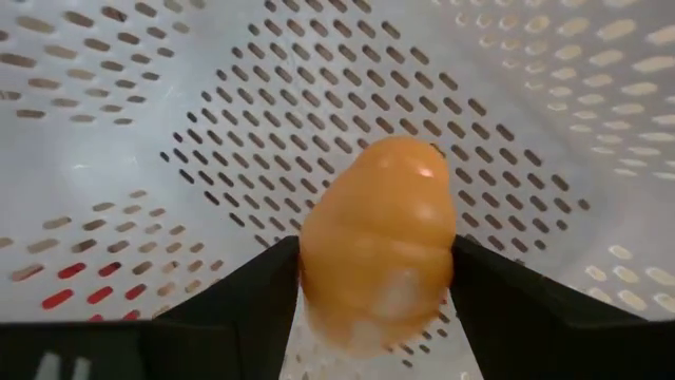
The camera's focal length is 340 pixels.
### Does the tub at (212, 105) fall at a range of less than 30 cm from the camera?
yes

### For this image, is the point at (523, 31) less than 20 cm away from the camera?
yes

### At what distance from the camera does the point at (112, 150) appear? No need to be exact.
14 cm

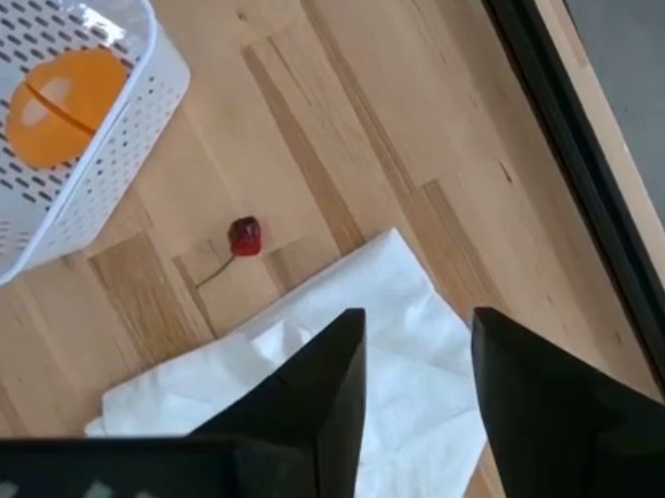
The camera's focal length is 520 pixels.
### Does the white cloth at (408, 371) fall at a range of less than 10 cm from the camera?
no

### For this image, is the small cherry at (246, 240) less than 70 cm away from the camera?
yes

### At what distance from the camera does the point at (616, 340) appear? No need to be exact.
31 cm

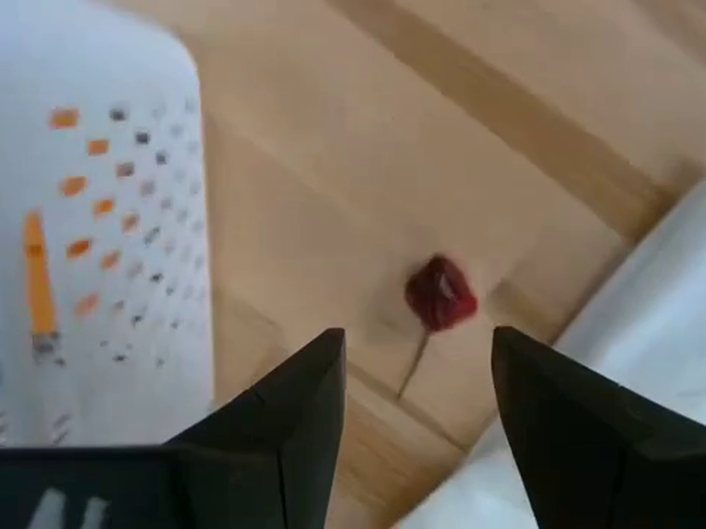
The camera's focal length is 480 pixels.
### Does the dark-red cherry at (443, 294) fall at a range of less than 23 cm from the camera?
yes

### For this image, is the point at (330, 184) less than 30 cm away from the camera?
yes

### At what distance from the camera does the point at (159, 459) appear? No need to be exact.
4 cm

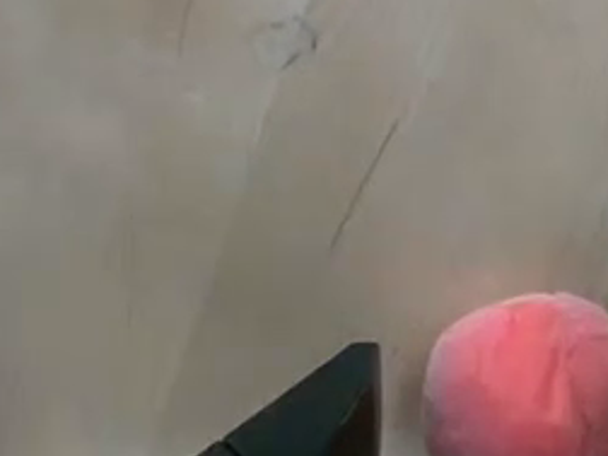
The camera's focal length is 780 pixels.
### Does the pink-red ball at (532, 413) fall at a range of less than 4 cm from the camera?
no

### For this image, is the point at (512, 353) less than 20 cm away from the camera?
yes

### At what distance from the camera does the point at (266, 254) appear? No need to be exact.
12 cm

